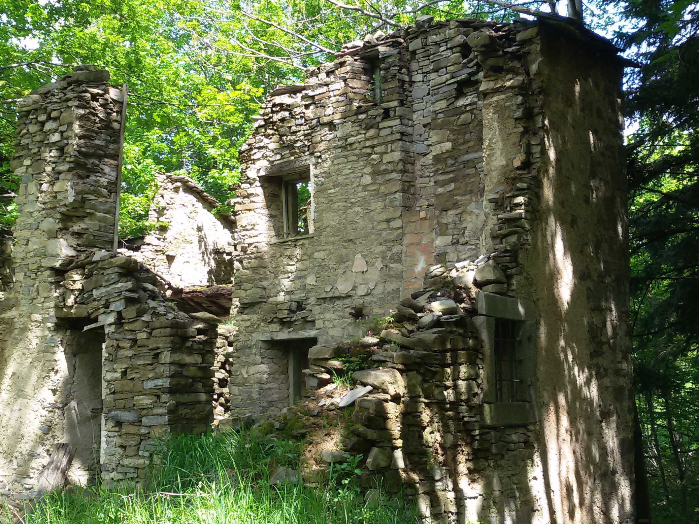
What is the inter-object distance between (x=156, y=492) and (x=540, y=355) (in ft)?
13.7

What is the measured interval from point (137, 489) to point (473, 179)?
20.5ft

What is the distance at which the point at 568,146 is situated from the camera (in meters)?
9.35

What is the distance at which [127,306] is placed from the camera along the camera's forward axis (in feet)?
27.8

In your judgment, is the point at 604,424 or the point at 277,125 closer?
the point at 604,424

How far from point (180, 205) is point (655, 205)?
9542 millimetres

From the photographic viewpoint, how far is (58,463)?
28.4 ft

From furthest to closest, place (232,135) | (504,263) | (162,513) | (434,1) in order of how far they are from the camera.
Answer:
1. (232,135)
2. (434,1)
3. (504,263)
4. (162,513)

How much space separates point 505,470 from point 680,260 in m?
5.13

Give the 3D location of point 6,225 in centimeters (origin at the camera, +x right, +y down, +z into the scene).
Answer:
(-648, -68, 1431)

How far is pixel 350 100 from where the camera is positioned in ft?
38.8

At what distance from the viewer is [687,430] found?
14.8 meters

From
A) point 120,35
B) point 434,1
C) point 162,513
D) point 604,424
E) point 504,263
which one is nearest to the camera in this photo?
point 162,513

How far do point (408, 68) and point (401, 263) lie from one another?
2.94 m

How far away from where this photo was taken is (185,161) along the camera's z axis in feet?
70.4

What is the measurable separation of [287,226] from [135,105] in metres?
5.67

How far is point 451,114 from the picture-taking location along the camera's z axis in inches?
427

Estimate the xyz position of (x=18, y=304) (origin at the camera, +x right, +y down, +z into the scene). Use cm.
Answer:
(-418, 54, 957)

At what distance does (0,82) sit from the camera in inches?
574

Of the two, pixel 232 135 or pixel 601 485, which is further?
pixel 232 135

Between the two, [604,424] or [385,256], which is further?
[385,256]

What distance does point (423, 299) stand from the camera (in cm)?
767

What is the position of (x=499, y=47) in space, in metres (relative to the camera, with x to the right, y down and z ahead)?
(1.80, -2.58, 9.27)
